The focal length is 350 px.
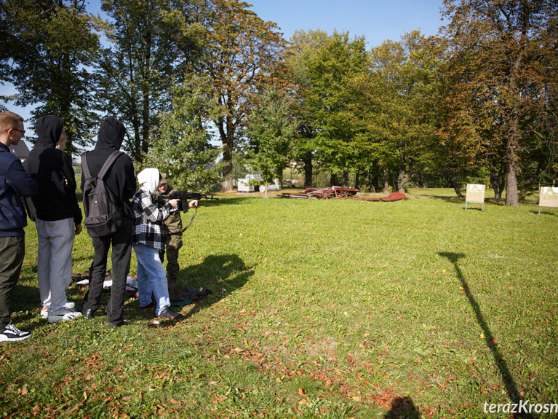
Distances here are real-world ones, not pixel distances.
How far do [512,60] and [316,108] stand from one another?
17.5 meters

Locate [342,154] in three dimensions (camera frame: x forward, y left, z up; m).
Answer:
(34.08, -6.13, 5.29)

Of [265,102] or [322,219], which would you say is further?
[265,102]

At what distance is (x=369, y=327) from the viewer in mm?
5011

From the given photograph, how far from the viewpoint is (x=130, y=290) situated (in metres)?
5.80

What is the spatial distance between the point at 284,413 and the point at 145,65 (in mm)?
27997

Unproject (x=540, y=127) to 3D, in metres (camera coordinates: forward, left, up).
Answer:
(23.56, -17.42, 5.44)

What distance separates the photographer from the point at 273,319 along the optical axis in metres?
5.27

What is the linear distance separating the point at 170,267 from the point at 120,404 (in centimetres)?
280

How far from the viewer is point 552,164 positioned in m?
23.4

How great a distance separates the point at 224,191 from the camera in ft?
120

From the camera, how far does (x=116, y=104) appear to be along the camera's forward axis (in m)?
24.7

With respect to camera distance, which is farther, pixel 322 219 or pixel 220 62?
pixel 220 62

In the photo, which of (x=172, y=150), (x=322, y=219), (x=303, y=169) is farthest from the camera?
(x=303, y=169)

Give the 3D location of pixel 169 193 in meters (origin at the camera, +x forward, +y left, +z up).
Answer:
(5.48, 1.71, 0.25)

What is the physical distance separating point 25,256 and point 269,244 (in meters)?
6.03

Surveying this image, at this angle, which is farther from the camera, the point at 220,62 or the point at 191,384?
the point at 220,62

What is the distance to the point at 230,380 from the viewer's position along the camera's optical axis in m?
3.58

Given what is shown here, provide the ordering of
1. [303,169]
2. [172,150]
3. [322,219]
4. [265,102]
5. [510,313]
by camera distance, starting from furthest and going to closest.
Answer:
1. [303,169]
2. [265,102]
3. [172,150]
4. [322,219]
5. [510,313]

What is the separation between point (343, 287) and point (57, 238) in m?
4.67

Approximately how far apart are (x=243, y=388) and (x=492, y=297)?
15.7 feet

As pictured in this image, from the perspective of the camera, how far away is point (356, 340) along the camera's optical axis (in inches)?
184

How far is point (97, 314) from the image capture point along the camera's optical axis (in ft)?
15.4
